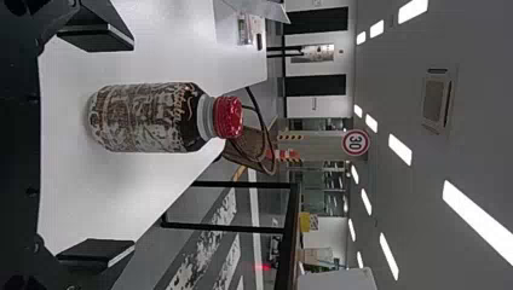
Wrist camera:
0.04 m of clearance, enough for the red-capped bottle at (148, 117)? Yes or no?

no

How much length does the red-capped bottle at (148, 117) have? Answer in m.

0.134

From this vantage point, how far off is the red-capped bottle at (148, 117)? Answer in m.

0.216

